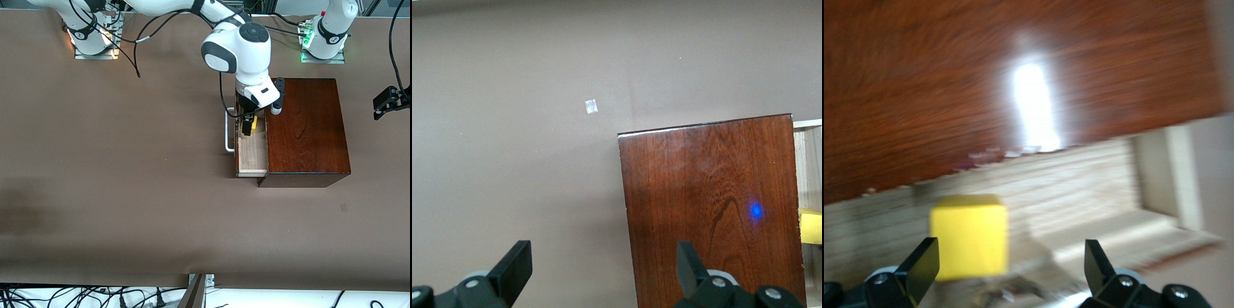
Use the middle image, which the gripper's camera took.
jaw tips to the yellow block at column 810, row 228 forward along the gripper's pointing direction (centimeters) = 24.2
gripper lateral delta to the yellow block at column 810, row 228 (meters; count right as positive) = 0.330
